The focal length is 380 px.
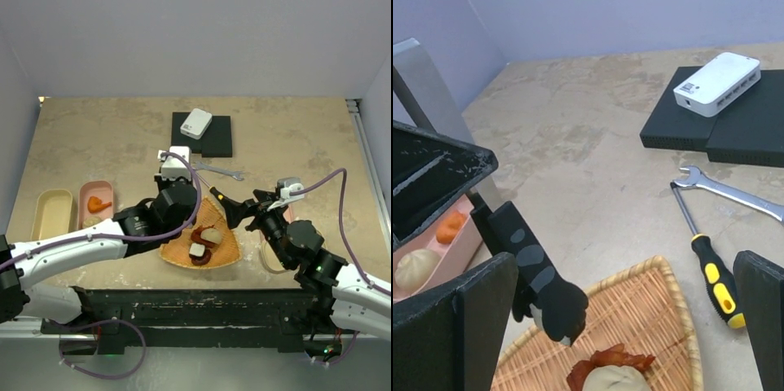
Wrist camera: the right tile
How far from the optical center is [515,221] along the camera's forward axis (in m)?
0.261

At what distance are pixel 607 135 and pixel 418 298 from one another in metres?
0.501

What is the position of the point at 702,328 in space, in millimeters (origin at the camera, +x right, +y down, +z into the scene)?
(104, 122, 330)

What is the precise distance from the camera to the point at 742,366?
11.66 inches

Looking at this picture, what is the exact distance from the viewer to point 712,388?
0.295 m

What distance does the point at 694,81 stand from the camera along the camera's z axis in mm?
504

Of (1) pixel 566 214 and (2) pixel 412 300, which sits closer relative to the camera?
(2) pixel 412 300

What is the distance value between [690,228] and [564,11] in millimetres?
545

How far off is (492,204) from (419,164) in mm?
61

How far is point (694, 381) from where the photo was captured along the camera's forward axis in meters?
0.272

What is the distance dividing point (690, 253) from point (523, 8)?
64.7 cm

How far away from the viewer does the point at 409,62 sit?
204 mm

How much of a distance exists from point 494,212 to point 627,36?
1.875 ft

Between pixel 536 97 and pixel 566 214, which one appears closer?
pixel 566 214

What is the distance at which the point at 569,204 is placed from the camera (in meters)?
0.513

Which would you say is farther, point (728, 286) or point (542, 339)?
point (542, 339)

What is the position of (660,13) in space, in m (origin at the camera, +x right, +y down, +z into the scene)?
(0.125, -0.316, 0.647)

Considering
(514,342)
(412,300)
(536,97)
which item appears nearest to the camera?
(412,300)

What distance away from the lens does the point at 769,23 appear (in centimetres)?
56.3

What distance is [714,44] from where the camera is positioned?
2.082 feet

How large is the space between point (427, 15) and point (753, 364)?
0.832 m

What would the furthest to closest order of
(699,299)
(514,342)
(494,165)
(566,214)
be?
(566,214) > (514,342) > (699,299) > (494,165)

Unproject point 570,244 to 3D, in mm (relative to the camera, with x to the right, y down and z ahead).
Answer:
(-20, 60, 463)
